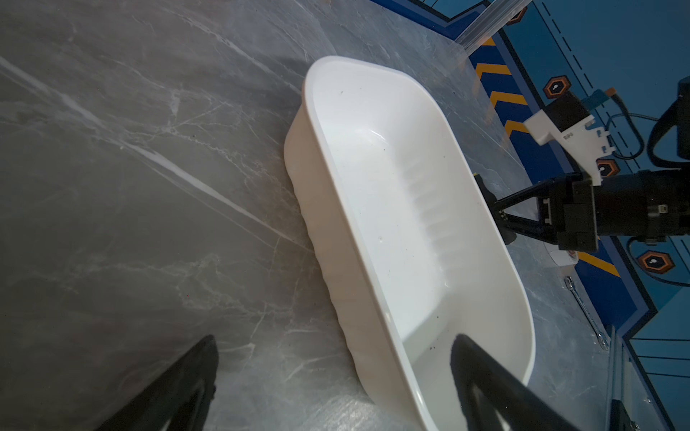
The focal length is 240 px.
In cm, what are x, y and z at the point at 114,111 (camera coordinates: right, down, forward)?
(-13.3, -5.5, 14.1)

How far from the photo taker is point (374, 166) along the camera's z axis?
0.838 ft

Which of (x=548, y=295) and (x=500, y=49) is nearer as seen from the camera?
(x=548, y=295)

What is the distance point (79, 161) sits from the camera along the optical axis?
12.6cm

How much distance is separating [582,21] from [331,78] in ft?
2.23

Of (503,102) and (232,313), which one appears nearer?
(232,313)

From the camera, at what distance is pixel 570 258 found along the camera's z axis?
46.5 cm

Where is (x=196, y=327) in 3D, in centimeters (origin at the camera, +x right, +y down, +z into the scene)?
(-7.7, 5.8, 13.0)

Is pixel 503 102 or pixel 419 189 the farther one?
pixel 503 102

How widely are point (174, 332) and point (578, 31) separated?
83.2cm

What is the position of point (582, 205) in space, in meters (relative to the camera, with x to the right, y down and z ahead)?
(0.249, -0.006, 0.247)

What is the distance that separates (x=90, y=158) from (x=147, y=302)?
78 mm

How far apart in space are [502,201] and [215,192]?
32.5 centimetres

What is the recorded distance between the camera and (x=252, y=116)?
19.3 cm

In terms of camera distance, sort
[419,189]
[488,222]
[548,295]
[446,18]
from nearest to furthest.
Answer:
[488,222] < [419,189] < [548,295] < [446,18]

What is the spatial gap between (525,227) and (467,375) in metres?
0.28

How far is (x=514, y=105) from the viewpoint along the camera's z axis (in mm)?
620

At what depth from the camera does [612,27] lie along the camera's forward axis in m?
0.48

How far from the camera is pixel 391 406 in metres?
0.14

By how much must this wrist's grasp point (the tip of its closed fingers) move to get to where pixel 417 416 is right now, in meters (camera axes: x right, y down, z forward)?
(0.039, 0.043, 0.024)

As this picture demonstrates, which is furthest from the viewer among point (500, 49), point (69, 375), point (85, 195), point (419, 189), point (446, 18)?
point (500, 49)

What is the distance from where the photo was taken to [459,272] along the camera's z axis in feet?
0.81

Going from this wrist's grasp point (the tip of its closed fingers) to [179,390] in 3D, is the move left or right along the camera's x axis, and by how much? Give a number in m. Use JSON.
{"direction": "left", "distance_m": 0.045}

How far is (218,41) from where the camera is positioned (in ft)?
0.65

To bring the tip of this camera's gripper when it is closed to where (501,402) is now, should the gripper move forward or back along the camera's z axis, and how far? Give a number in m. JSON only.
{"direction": "back", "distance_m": 0.024}

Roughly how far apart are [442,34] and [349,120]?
1.849 feet

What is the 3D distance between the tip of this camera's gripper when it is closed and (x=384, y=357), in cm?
5.1
